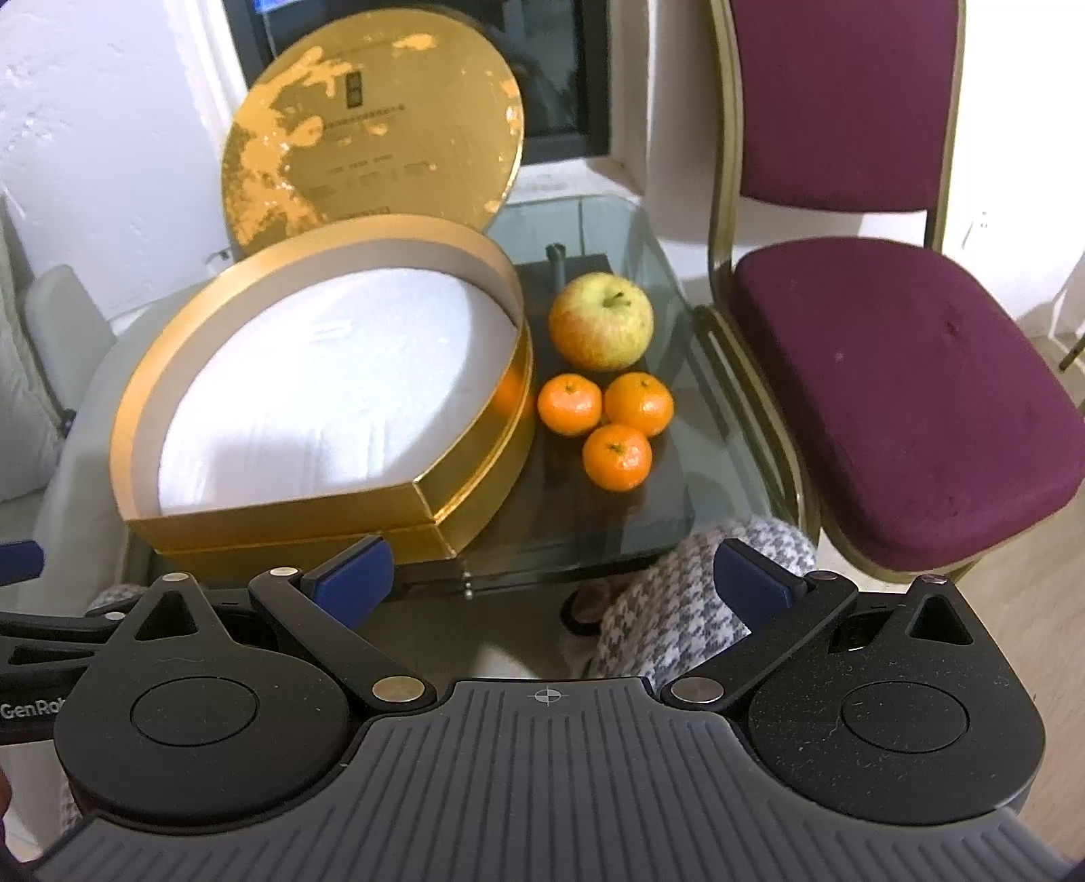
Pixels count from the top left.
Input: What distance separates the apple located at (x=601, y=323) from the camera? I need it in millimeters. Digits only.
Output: 353
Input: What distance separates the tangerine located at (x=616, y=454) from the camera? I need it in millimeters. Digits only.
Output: 316
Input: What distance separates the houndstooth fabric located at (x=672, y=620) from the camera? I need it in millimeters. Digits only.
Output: 231
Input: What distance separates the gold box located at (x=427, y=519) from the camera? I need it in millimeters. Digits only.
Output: 278
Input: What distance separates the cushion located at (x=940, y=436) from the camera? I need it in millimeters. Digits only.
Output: 338
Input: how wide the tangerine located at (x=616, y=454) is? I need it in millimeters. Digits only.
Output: 45
